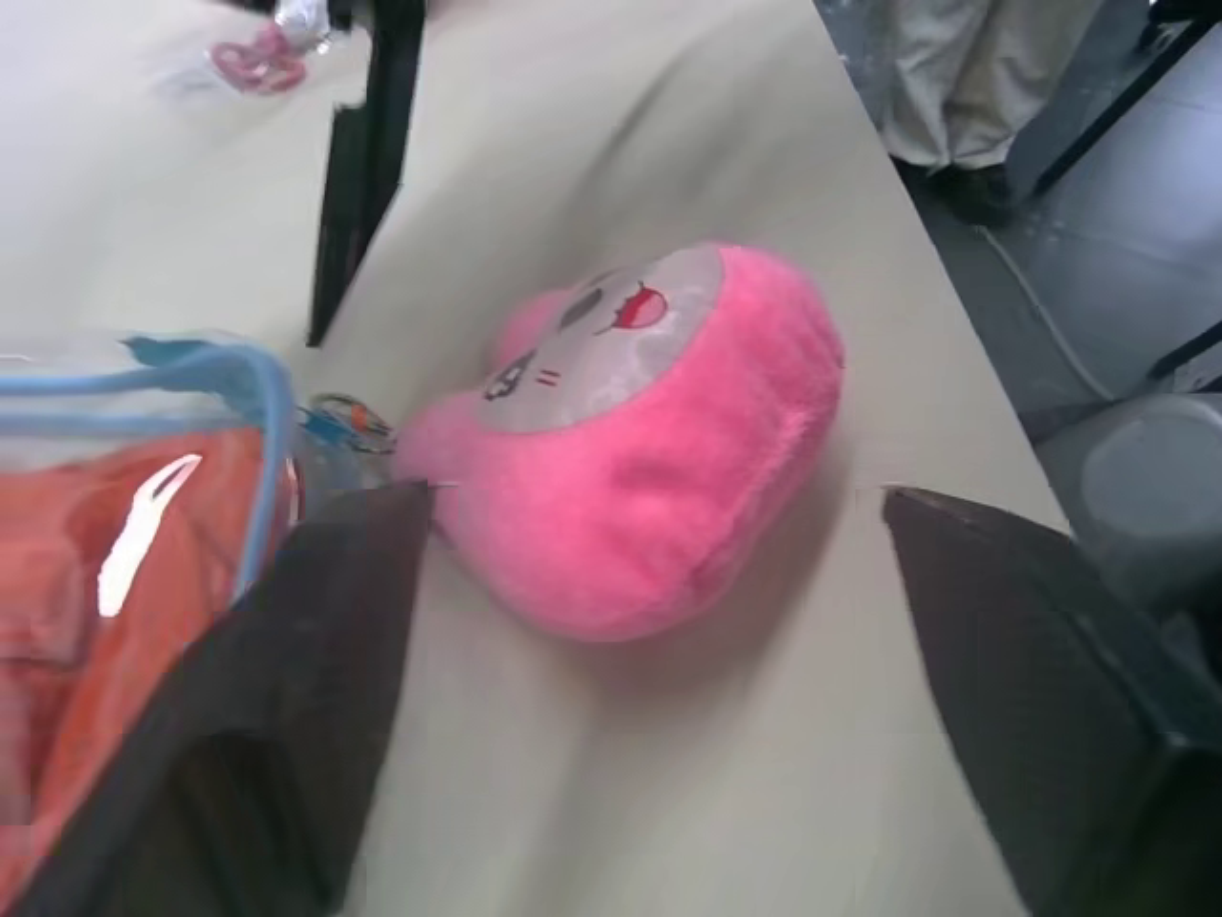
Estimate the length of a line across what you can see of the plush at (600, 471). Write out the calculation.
Physical size ≈ 9.4 cm
Opposite edges: (490, 587), (794, 267)
Size in pixels = √((794 - 490)² + (587 - 267)²) = 441 px
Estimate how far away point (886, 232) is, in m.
0.26
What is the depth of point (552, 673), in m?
0.18
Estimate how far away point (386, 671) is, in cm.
8.0
